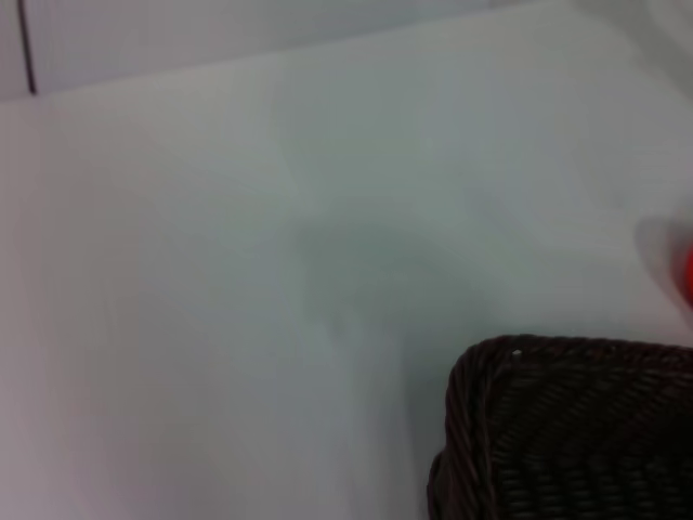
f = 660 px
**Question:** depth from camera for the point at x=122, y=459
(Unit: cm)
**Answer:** 32.8 cm

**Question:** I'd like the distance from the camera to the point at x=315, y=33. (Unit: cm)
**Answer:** 48.4 cm

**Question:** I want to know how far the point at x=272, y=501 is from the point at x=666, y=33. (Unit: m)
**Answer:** 0.479 m

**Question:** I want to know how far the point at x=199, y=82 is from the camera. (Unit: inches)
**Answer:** 17.8 in

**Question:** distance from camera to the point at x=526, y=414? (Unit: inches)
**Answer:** 13.6 in

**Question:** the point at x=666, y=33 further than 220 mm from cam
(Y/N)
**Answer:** Y

